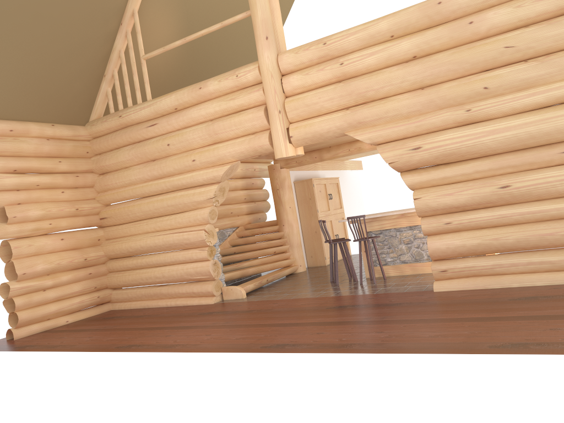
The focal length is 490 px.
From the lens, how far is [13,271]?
1005 centimetres

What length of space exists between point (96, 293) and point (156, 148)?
3.68m

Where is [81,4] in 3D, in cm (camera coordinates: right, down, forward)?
(-406, -419, 988)

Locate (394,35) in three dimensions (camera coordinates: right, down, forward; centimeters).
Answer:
(181, -283, 787)

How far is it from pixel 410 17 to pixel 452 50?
2.81 ft

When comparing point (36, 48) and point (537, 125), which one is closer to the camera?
point (537, 125)

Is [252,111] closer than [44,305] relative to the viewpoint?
Yes

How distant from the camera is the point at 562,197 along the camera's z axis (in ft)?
22.5

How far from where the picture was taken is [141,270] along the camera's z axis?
11.1 m

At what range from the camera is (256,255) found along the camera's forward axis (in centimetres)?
1238

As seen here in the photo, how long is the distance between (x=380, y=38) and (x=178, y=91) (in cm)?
434

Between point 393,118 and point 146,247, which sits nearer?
point 393,118

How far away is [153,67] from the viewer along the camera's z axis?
12.3 meters

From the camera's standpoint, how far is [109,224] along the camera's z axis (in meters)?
11.6

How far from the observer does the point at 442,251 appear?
7608mm

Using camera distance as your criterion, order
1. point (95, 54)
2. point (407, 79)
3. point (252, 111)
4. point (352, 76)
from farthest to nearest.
point (95, 54), point (252, 111), point (352, 76), point (407, 79)

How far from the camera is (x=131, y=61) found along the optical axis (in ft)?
35.7

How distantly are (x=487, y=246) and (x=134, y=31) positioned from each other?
890cm

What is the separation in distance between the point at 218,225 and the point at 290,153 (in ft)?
13.8

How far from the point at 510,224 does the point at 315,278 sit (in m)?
4.87

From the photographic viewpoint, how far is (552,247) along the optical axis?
6.91 meters

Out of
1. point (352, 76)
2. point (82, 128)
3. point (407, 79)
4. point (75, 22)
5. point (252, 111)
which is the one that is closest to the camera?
point (407, 79)

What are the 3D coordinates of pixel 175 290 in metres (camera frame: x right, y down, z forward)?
(-2.28, 1.70, 10.50)
